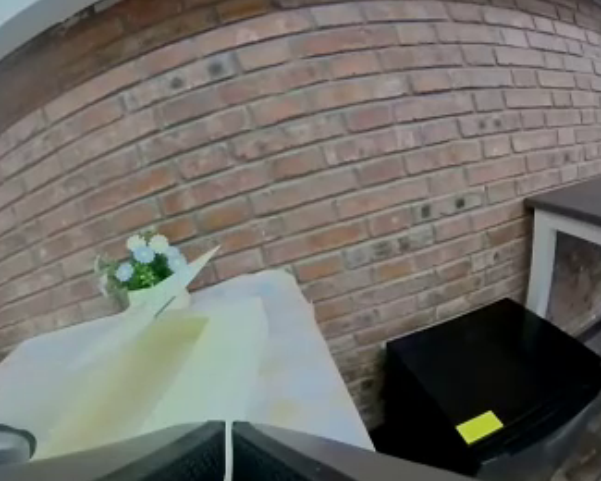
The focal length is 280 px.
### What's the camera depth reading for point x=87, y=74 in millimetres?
Roughly 452 mm

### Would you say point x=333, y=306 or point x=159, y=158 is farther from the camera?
Point x=333, y=306

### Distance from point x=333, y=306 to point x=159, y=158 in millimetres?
Roughly 522 mm

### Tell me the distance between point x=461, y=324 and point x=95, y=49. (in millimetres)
Roughly 1105 mm

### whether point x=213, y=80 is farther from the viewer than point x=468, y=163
No

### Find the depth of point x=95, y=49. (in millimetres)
Roughly 445 mm

